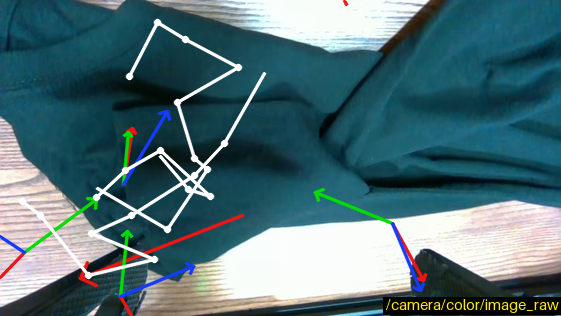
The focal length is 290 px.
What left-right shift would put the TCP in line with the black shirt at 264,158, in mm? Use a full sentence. Measured left/right from the fingertips, the black shirt at 264,158 sits 13 millimeters left.
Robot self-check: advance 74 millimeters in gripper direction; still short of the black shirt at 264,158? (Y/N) Y.
